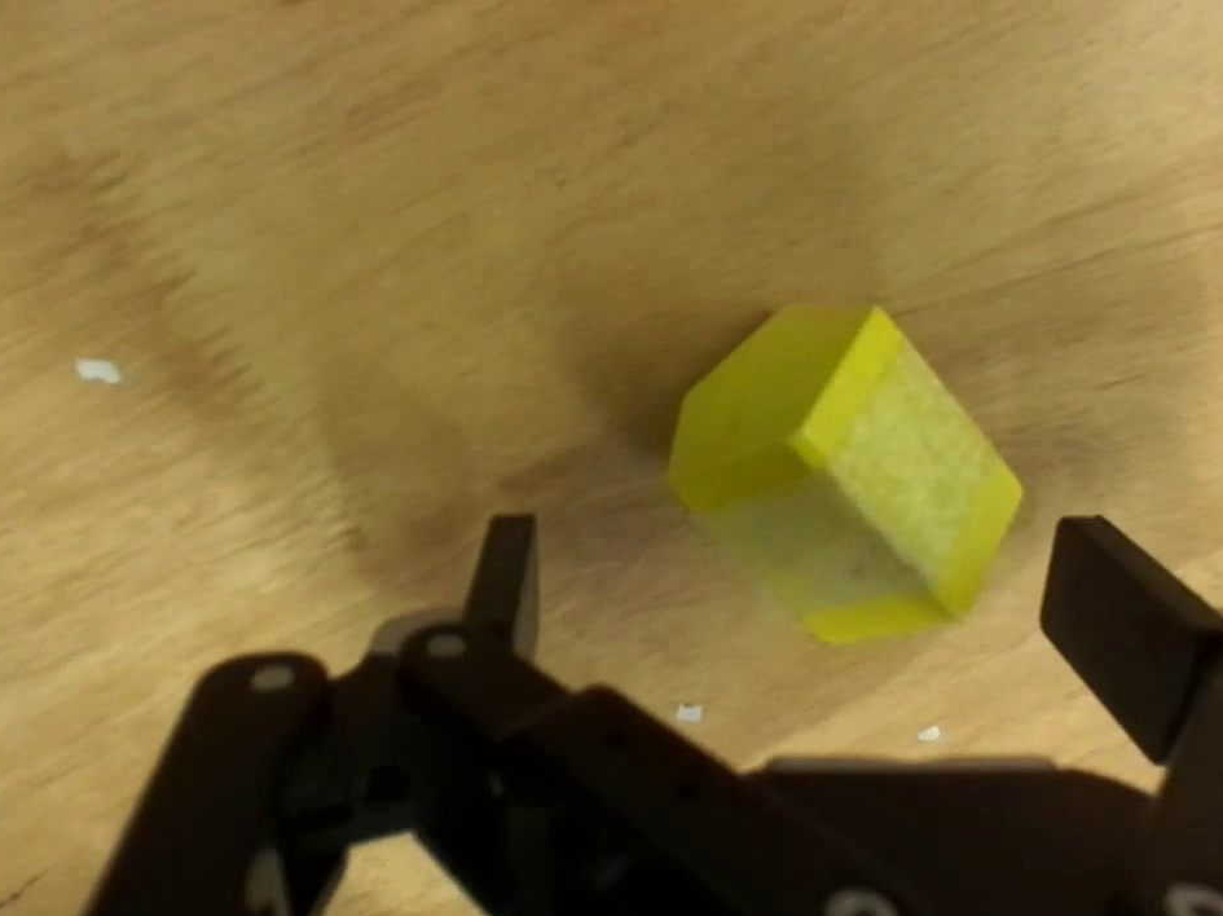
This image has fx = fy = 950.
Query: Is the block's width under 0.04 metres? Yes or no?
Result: no
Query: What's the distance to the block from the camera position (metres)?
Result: 0.129
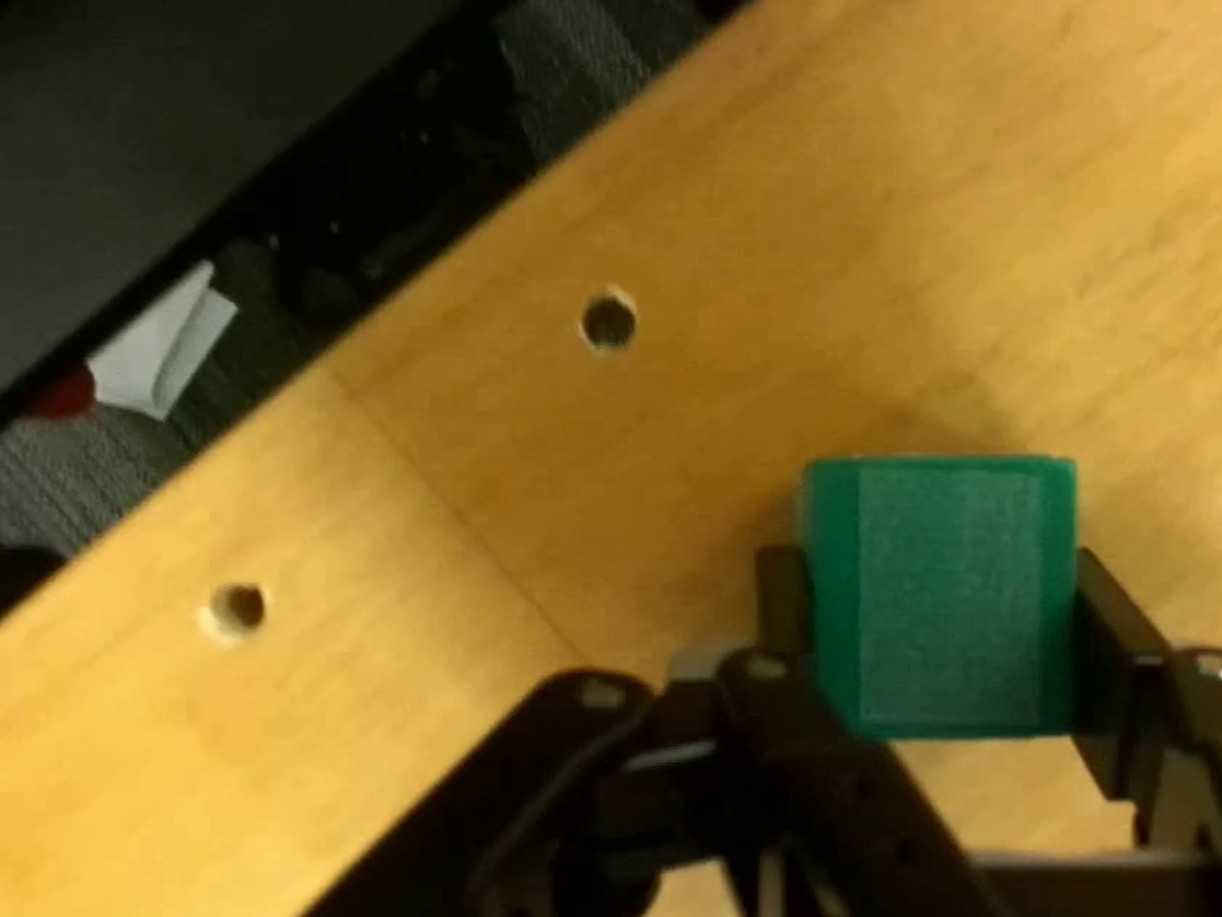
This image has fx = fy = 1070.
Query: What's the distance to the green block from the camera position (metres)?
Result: 0.150
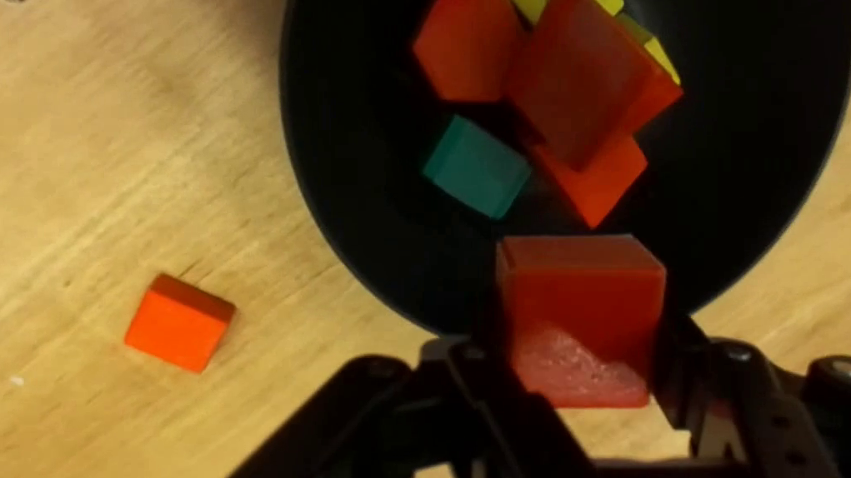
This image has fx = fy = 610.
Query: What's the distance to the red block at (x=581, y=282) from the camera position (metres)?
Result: 0.142
